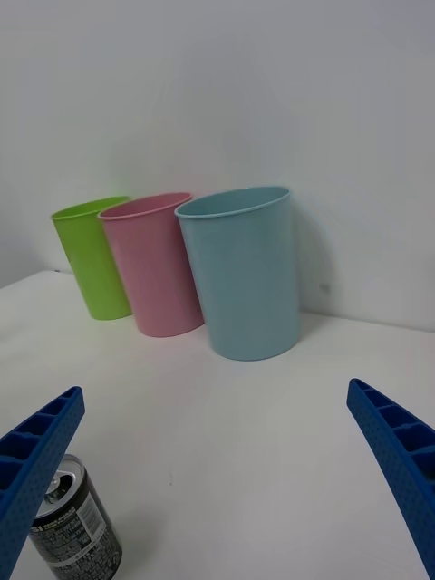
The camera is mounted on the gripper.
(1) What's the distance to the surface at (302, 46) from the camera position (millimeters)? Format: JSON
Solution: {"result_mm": 442}
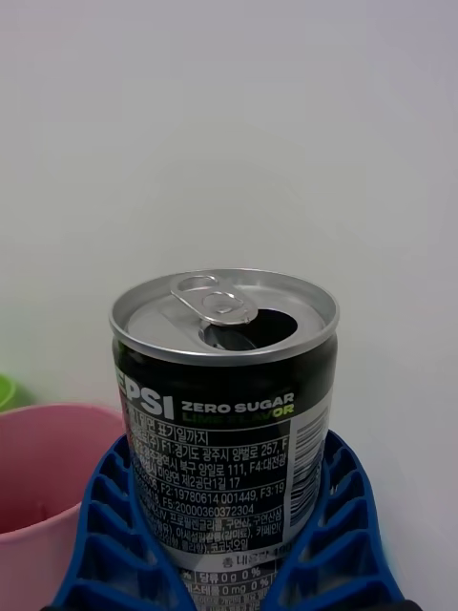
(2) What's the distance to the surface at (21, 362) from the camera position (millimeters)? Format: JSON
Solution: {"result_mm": 433}
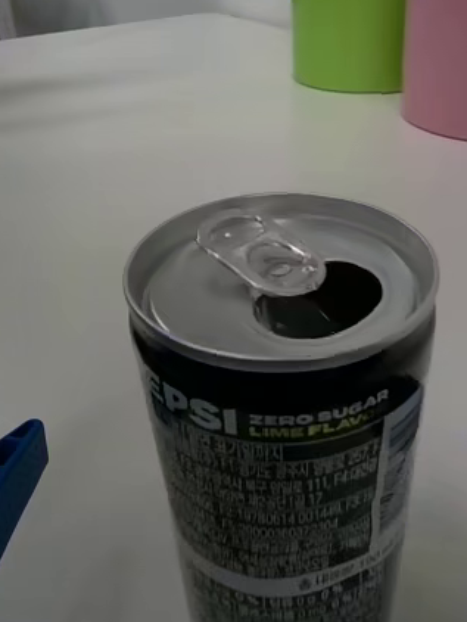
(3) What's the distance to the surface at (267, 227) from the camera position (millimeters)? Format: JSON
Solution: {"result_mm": 108}
